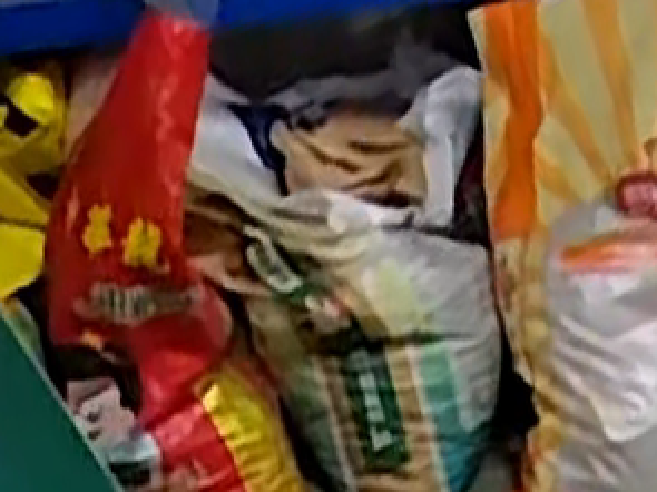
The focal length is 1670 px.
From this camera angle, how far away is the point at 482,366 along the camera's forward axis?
1930 mm

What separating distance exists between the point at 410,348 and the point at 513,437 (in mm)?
177

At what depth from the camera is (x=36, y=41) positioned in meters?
1.86

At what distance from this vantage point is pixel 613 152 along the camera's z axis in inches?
73.49

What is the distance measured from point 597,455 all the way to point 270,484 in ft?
1.22

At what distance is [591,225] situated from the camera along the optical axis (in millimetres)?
1825

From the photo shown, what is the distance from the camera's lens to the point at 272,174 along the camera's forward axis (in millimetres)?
2085

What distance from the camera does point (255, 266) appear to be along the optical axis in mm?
1844

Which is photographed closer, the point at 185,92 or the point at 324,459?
the point at 185,92

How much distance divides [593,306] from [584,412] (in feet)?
0.41

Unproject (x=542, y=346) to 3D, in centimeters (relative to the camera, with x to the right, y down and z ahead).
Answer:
(23.6, 11.1, 186.2)

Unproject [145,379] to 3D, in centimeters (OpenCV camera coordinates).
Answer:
(-19.8, 14.5, 179.9)

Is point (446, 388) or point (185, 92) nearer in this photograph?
point (185, 92)

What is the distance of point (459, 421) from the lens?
1926 mm

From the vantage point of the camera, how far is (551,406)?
1.87m

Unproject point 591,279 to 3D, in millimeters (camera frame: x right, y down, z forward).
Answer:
(285, 36, 1831)

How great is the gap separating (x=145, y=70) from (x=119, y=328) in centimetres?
27.5

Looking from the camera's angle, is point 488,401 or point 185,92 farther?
point 488,401

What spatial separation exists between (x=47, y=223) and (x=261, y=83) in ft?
1.08

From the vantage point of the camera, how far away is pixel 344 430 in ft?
6.28

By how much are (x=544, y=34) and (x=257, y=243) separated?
411 mm
